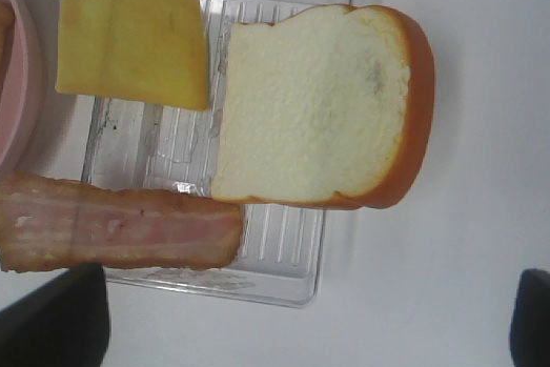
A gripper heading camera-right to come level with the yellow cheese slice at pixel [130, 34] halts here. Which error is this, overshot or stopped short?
overshot
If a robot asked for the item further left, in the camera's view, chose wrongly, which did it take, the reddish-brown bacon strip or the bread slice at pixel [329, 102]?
the bread slice
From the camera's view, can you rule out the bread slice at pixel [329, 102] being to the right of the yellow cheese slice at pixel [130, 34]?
no
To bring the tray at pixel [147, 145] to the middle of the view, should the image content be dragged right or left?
right
